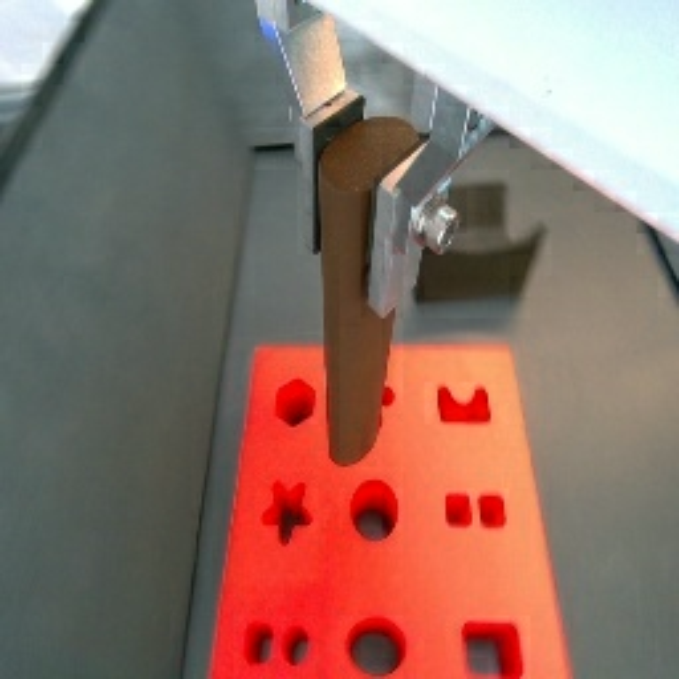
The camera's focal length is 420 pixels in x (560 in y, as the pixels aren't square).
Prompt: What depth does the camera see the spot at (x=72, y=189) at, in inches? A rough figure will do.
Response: approximately 14 in

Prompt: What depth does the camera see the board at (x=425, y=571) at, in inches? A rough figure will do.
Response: approximately 11 in

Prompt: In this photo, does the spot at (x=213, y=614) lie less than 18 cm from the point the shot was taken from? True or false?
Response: false

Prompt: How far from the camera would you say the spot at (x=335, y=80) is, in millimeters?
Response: approximately 127 mm

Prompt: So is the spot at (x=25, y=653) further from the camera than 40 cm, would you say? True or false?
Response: false

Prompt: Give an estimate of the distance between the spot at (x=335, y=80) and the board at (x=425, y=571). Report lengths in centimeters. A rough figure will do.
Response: approximately 25 cm

